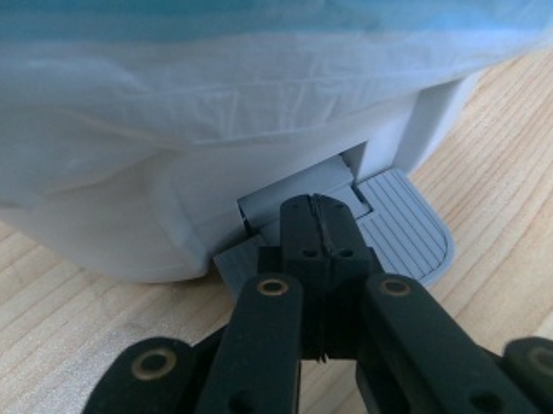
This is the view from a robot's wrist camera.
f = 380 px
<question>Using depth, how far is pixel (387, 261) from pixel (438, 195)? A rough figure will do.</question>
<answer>My estimate is 50 millimeters.</answer>
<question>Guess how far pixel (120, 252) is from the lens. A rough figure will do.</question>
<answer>Estimated at 91 millimeters.</answer>
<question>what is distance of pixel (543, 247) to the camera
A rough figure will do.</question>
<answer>126 millimeters or so.</answer>
